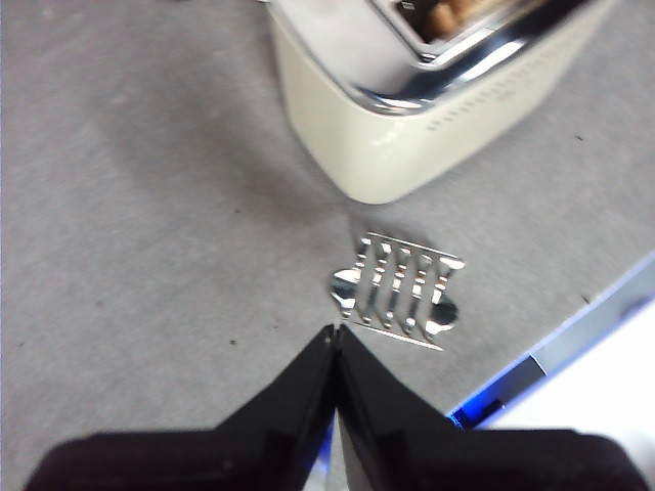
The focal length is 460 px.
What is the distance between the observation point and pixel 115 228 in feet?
1.422

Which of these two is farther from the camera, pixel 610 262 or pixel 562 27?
pixel 610 262

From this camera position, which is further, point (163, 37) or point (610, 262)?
point (163, 37)

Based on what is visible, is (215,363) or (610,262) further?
(610,262)

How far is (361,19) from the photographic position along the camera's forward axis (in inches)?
11.23

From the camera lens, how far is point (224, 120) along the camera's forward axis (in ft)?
1.531

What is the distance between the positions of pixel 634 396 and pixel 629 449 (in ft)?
0.146

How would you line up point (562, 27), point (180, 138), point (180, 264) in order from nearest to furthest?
point (562, 27), point (180, 264), point (180, 138)

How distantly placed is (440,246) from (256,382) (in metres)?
0.208

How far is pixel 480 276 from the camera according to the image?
43.1 cm

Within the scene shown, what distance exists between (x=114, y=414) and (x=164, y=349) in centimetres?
6.4

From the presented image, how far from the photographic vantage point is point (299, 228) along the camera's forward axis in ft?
1.440

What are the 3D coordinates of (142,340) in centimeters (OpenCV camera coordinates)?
(-16.8, 8.2, 40.7)

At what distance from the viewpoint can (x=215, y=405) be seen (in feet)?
1.296

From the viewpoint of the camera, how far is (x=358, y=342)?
117 mm

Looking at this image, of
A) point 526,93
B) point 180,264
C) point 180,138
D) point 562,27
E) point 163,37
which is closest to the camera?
point 562,27

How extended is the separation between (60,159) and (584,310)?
512mm

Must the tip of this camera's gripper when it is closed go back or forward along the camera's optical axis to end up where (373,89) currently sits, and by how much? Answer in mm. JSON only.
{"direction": "forward", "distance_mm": 141}

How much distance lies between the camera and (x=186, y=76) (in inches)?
18.85

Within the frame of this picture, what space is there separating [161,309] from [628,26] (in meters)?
0.570

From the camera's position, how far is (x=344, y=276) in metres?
0.426

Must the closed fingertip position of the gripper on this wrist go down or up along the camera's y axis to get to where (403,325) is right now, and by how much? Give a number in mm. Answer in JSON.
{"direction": "down", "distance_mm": 44}

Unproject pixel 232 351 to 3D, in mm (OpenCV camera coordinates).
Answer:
(-90, 92, 407)

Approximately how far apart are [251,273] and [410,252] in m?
0.149

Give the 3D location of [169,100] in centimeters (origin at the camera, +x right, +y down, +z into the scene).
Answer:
(-16.7, -14.7, 47.0)

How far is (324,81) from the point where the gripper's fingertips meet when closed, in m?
0.200

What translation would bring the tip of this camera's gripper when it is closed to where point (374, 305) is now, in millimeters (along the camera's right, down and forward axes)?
(35, 27, 288)
